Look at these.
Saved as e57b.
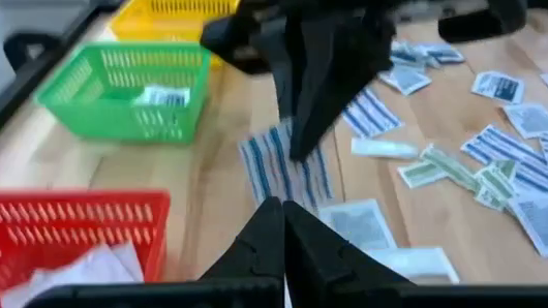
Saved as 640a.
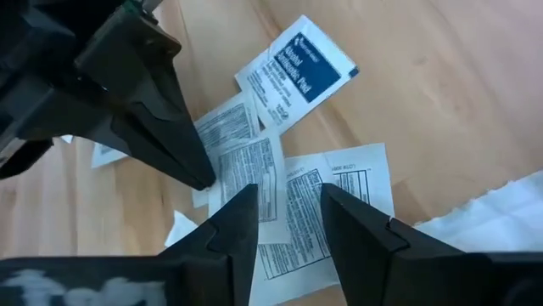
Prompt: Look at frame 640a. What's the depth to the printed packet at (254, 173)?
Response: The printed packet at (254, 173) sits about 13.0 centimetres away.

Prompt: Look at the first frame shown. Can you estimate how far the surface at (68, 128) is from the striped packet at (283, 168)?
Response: Roughly 24.9 centimetres in a straight line.

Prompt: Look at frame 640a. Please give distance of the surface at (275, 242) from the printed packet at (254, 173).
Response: I get 3.3 centimetres.

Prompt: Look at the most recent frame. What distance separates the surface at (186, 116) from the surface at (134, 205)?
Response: I get 7.2 centimetres.

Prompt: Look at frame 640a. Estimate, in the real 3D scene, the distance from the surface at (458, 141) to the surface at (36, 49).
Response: Just about 15.2 centimetres.

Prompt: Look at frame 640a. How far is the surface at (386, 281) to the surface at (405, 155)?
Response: My estimate is 5.3 centimetres.

